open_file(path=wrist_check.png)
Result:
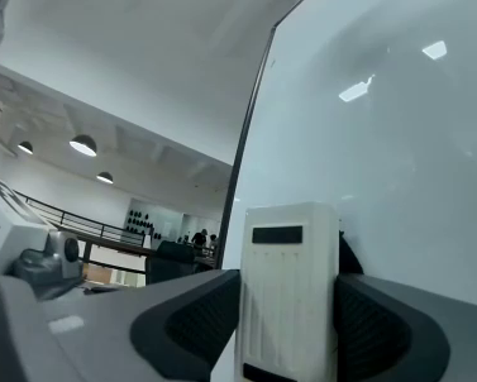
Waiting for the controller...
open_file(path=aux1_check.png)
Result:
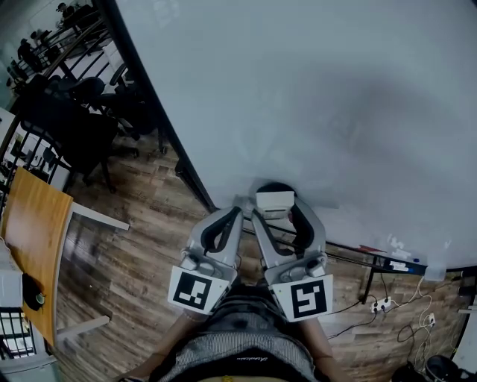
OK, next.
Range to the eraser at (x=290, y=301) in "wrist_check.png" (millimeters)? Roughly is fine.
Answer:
80 mm
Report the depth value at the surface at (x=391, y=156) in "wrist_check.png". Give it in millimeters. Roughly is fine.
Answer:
116 mm
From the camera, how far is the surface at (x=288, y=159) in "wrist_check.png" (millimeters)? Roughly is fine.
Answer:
240 mm
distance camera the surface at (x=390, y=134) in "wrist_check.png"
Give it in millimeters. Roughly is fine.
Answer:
119 mm
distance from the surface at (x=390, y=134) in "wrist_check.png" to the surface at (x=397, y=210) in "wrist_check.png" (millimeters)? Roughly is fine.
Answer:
65 mm
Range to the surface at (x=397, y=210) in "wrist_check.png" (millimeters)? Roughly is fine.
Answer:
104 mm
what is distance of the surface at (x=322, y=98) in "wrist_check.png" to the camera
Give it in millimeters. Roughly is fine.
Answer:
209 mm
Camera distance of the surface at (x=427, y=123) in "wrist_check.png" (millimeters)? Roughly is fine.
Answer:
92 mm
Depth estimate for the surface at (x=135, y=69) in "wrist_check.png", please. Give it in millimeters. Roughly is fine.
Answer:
2132 mm
